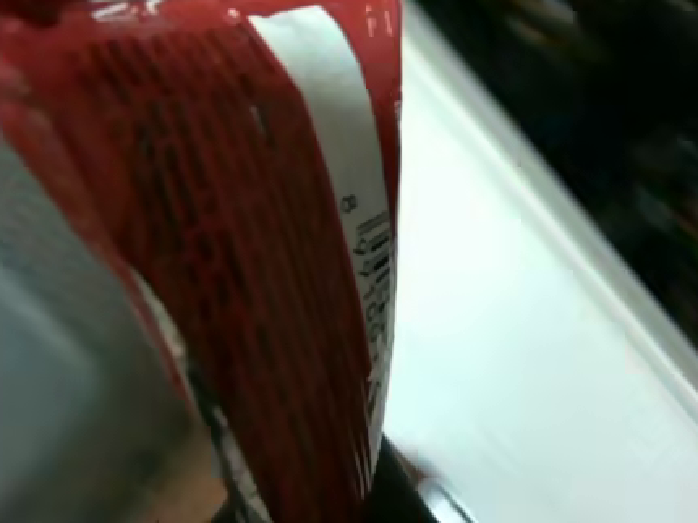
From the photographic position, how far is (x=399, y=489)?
66 mm

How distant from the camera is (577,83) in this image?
1913mm

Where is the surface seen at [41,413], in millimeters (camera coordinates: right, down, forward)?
(-270, 133, 444)

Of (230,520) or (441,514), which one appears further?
(441,514)

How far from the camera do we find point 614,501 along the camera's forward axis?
62.7 cm

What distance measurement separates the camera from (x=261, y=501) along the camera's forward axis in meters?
0.064

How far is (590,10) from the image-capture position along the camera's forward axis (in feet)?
5.970

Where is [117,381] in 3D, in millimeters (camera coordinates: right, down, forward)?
(-224, 116, 495)

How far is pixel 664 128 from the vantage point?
1868 millimetres

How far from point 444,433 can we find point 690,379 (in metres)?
0.282

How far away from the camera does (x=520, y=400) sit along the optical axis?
598 mm

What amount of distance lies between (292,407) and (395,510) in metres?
0.017

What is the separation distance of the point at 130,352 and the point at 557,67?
6.162ft

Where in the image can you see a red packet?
[234, 203]

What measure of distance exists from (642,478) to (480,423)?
0.572 ft

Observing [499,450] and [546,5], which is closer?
[499,450]

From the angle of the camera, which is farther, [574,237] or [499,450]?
[499,450]

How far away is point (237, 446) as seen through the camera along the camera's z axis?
0.063m
